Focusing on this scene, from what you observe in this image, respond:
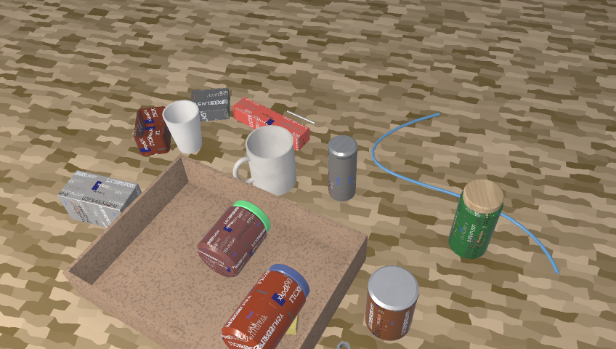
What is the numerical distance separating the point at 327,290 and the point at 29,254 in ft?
1.813

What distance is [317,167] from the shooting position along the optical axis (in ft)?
3.525

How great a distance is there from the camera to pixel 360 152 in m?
1.098

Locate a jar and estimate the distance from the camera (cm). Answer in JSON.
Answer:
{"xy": [476, 218], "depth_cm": 82.7}

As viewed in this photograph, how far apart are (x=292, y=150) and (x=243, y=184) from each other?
0.361 feet

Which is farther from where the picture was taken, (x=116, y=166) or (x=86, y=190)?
(x=116, y=166)

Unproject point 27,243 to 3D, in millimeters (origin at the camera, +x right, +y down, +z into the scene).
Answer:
(-523, 128, 977)

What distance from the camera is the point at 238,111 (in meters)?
1.151

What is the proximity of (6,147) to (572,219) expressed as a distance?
3.846 ft

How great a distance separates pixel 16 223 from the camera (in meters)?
1.009

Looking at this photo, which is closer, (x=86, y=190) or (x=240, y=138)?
(x=86, y=190)

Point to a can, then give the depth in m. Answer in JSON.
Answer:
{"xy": [342, 167], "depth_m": 0.935}

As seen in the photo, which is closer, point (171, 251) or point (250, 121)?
point (171, 251)

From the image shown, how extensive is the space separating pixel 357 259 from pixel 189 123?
440 mm

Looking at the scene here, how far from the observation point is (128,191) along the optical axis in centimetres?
95.4

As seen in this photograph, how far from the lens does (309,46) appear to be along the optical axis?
1356mm

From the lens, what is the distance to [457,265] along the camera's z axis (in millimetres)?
908

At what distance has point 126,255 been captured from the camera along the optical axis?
946 mm

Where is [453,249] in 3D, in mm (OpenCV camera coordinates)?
(255, 130, 916)
